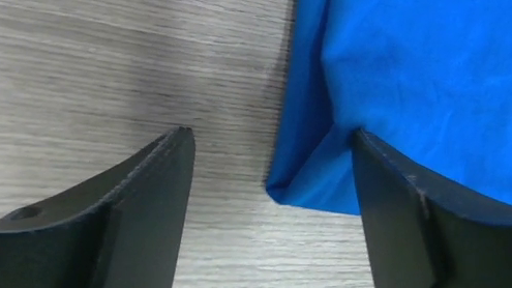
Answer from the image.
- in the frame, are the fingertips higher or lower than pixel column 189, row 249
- Higher.
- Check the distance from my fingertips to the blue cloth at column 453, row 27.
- 10.0cm.
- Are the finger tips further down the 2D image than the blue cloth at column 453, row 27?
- Yes.
